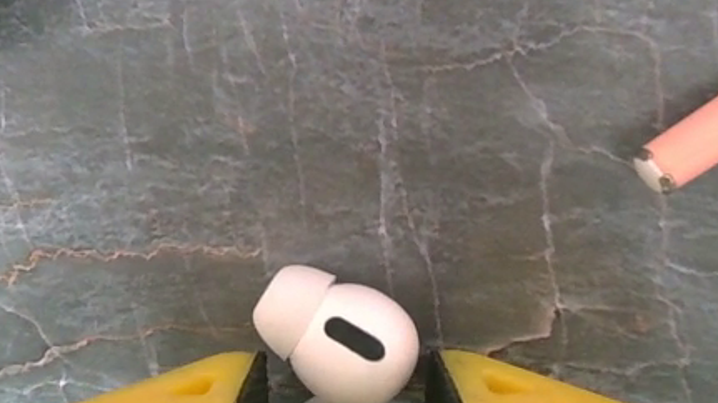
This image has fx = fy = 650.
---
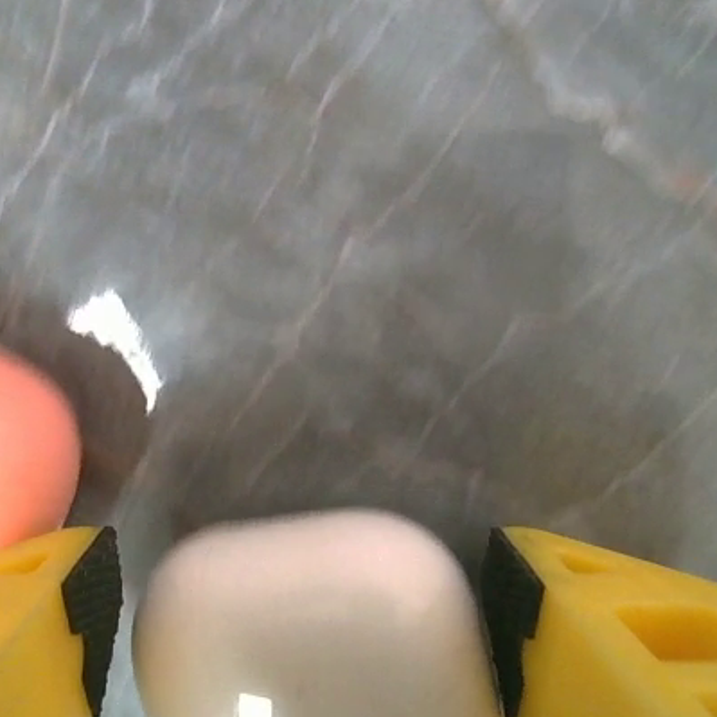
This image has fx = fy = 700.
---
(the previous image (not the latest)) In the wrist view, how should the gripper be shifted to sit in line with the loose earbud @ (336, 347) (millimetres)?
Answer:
left: 2 / up: 13
